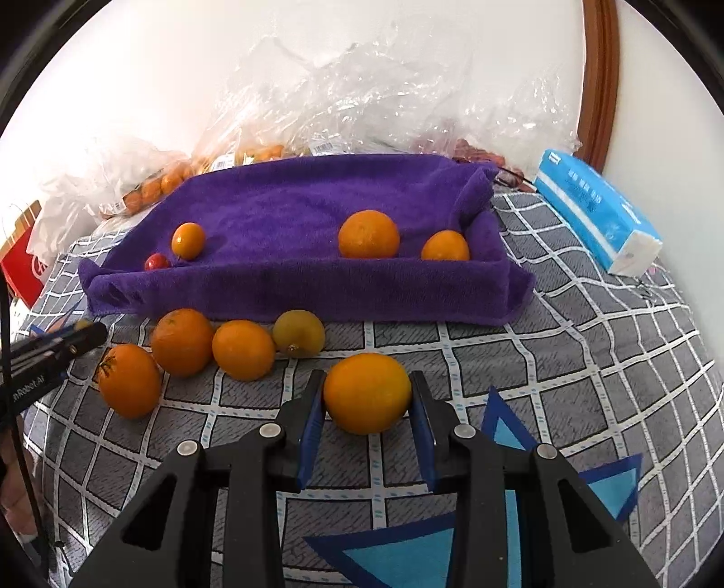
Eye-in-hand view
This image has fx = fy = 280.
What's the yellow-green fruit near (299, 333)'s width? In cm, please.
2.8 cm.
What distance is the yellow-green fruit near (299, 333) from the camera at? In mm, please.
138 mm.
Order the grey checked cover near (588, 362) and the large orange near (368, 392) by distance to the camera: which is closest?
The large orange.
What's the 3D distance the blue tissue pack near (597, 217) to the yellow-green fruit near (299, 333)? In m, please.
0.273 m.
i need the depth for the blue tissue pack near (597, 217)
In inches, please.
7.3 in.
